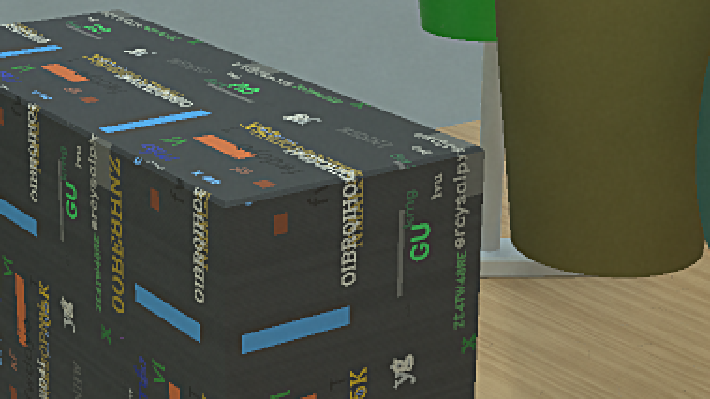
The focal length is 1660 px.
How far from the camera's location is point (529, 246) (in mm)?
482

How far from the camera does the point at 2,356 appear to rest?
1.296 ft

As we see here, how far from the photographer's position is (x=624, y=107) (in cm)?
44.9

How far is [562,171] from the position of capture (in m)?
0.463
